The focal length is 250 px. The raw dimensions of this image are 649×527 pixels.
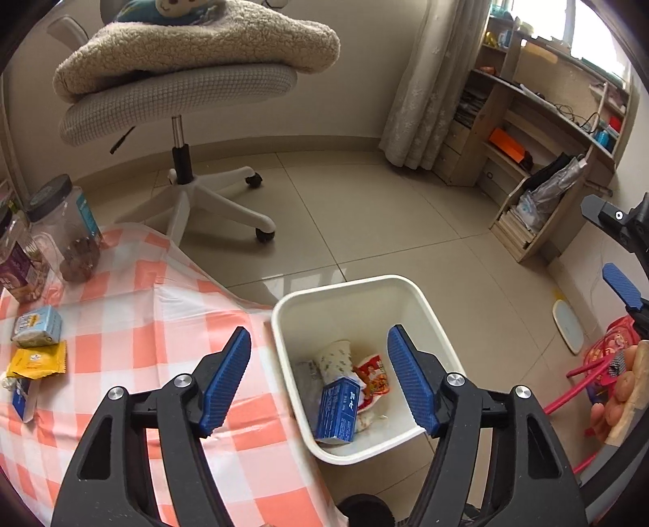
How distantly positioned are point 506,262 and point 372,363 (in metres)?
0.876

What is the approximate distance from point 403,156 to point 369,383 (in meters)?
1.090

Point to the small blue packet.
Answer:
(22, 399)

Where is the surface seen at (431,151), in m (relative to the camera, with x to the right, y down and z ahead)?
(0.592, -0.621, 1.121)

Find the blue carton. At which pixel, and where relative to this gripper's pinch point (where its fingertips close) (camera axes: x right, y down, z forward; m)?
(339,410), offset (0.032, 0.190, 0.221)

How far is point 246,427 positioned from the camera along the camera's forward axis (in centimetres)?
21.3

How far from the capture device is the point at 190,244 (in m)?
0.692

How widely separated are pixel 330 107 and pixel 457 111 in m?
0.688

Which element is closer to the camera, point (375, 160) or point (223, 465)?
point (223, 465)

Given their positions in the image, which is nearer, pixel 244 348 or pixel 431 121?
pixel 244 348

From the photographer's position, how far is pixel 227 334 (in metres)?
0.278

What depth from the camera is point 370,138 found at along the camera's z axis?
1270 mm

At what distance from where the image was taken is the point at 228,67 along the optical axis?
11.38 inches

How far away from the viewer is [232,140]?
1.029 meters

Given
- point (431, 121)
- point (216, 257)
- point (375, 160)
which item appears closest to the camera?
point (216, 257)

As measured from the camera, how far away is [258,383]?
24.8cm

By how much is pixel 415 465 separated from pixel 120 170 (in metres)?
1.555

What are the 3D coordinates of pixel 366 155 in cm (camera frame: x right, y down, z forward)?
(26.2, -63.1, 127.8)

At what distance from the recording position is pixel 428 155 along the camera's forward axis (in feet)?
3.762
